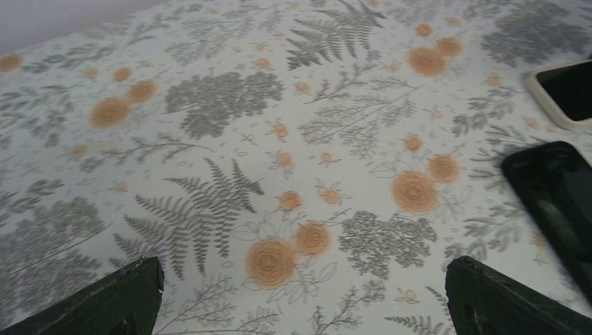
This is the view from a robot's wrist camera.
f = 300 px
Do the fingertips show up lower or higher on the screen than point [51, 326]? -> higher
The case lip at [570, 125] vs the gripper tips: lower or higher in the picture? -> higher
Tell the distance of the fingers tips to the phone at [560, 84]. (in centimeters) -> ~39.6 cm
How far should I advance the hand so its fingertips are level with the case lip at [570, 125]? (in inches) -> ~9.2 in
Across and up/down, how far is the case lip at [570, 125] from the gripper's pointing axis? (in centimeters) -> 28.2 cm right, 2.1 cm down
